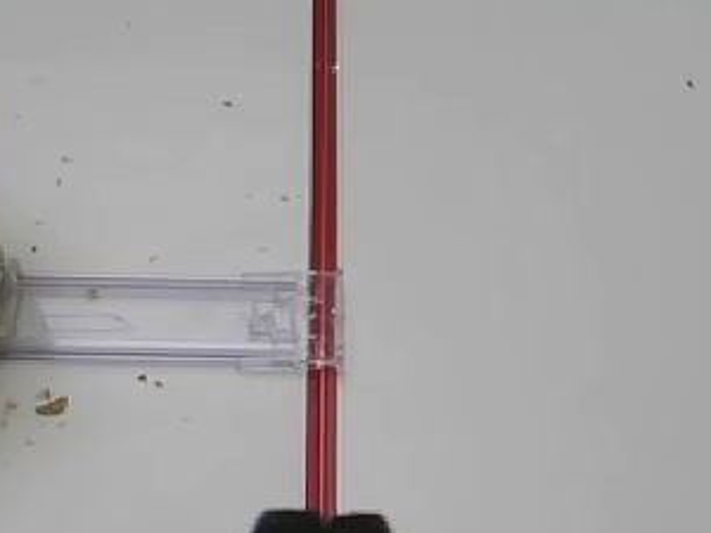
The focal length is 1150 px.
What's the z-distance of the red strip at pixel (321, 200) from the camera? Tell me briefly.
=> I'd say 39.2 cm.
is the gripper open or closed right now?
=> Looks closed or nearly closed
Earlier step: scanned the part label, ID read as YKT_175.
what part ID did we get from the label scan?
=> YKT_175
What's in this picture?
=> A light surface with scattered dark and brown specks, a long red rod or strip running top to bottom, a clear plastic piece meeting it from the left, and dark gripper tips at the bottom edge.
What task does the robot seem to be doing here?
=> It seems to be handling a long red rod or strip that has a clear plastic piece against it, but the exact goal isn't clear.
